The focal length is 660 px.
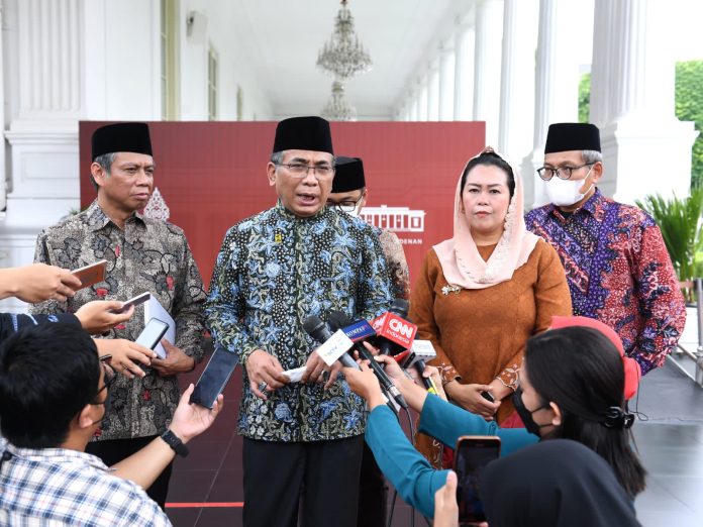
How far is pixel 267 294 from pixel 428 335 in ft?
1.79

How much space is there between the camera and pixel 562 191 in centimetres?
227

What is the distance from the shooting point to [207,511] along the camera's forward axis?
2.96 metres

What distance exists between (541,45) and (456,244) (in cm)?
674

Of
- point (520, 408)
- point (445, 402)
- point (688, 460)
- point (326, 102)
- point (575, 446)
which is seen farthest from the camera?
point (326, 102)

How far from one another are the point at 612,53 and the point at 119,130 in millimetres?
4778

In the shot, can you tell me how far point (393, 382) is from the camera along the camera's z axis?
5.20ft

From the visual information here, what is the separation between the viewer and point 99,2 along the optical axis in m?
6.55

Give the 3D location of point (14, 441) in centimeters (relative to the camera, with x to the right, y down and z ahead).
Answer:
(-60, 32, 119)

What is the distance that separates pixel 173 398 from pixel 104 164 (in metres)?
0.74

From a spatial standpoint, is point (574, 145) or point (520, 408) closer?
point (520, 408)

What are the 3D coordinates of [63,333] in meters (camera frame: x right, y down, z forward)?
(-0.53, 0.13, 1.21)

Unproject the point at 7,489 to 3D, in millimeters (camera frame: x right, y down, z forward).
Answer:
(-598, 393, 1150)

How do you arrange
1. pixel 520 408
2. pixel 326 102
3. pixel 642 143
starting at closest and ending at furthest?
1. pixel 520 408
2. pixel 642 143
3. pixel 326 102

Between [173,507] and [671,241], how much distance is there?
4.17m

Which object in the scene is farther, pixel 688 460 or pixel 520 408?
pixel 688 460

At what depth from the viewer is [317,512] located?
181 cm

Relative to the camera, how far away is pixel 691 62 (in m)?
26.9

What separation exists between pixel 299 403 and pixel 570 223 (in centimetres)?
116

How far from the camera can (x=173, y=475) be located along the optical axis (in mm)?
3395

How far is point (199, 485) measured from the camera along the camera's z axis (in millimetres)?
3283

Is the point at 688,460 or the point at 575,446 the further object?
the point at 688,460

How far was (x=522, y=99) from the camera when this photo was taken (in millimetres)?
9703
